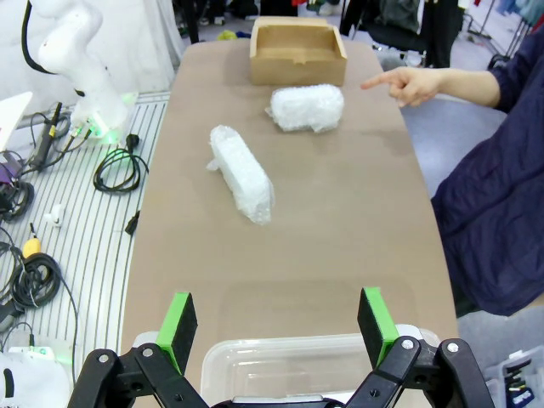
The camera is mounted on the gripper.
> For this photo, is the point at <152, 12> or the point at <393, 18> closer to the camera? Answer in JSON.
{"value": "point at <152, 12>"}
> Which is at a greater distance from the camera, the point at <499, 235> or the point at <134, 38>? Answer in JSON.
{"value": "point at <134, 38>"}
> Check whether the distance from the camera to the point at <279, 63> is below 200 cm. Answer in JSON.
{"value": true}
> At what distance from the camera does the point at <433, 235> appear? I need it in centimeters. Answer in JSON.
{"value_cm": 55.8}
> what depth is the point at <464, 228> at
I need it in centimeters. Answer in JSON.
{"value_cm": 60.4}
> Not the pixel distance, the real one: how far is the point at <134, 38> from the point at <464, 228>? I need it in centimeters. Answer in JSON.
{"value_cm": 198.4}
